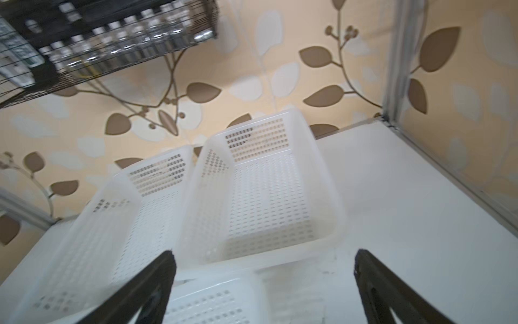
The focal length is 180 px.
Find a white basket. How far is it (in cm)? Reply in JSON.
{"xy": [263, 213], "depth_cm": 39.0}
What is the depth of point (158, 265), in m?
0.080
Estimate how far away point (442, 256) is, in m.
0.259
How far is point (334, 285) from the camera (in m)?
0.272
